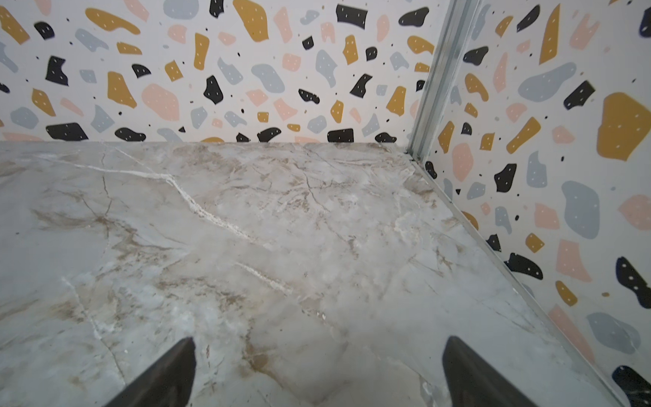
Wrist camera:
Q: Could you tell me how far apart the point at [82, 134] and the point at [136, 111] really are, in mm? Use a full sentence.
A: In the real scene, the point at [82, 134] and the point at [136, 111] are separated by 107 mm, point to point.
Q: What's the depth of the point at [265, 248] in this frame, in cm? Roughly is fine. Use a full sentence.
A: The distance from the camera to the point at [265, 248] is 28 cm.
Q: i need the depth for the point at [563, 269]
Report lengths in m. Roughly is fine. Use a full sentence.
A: The z-distance from the camera to the point at [563, 269] is 0.29 m.
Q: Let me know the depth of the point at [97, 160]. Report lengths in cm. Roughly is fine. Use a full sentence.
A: The point at [97, 160] lies at roughly 38 cm from the camera.
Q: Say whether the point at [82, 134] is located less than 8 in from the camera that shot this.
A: no
